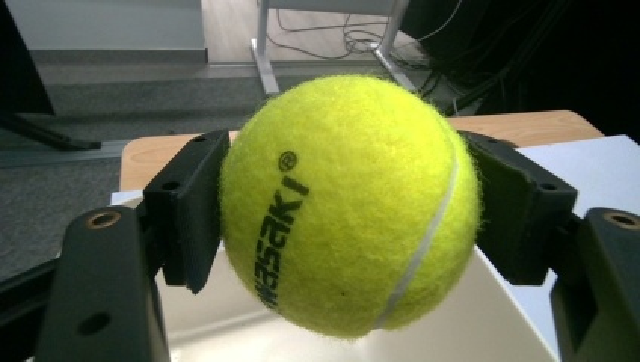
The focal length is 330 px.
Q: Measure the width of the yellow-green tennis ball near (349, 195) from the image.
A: It measures about 0.065 m.
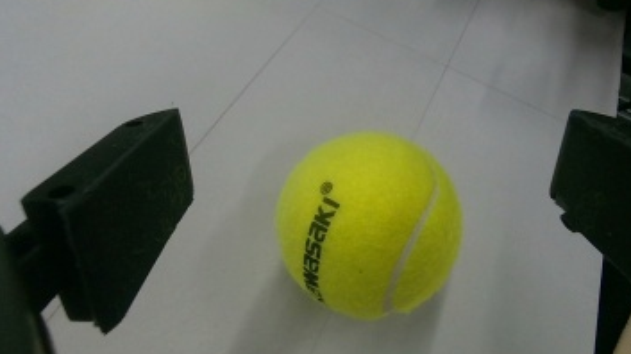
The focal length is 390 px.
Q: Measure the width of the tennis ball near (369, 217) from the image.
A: It measures about 0.061 m.
